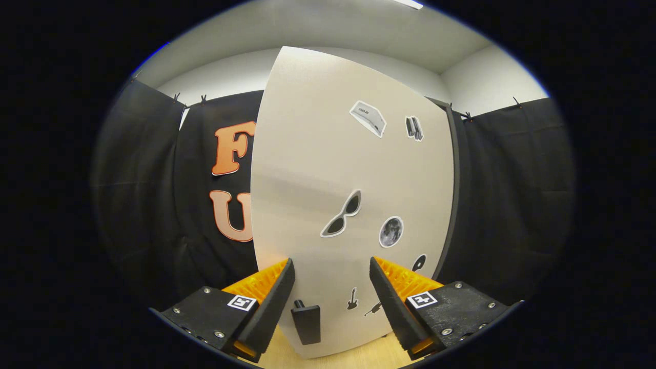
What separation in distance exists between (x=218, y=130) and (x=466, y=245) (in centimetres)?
166.4

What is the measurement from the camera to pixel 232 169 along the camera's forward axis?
663mm

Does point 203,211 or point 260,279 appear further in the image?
point 203,211

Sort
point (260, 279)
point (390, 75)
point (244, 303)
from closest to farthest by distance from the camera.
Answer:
point (244, 303) → point (260, 279) → point (390, 75)

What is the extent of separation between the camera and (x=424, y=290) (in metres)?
0.078

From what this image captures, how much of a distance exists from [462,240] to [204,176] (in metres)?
1.575

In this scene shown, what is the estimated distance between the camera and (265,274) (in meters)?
0.109

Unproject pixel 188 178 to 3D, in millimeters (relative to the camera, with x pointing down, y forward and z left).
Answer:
(-81, 655, 773)

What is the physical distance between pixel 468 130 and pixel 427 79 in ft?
1.813

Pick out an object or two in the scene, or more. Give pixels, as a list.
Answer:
- sticker-covered shoe cabinet door (328, 169)
- dark handle (306, 322)

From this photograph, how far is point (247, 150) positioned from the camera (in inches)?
25.94

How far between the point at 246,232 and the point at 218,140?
53.4 cm

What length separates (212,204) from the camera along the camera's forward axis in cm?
67.4

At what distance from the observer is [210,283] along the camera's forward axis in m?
0.696

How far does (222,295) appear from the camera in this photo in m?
0.064

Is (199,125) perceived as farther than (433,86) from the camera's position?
No

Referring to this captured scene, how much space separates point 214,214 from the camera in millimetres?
678

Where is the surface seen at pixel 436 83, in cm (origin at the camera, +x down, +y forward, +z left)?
(-98.3, 85.7, -82.4)
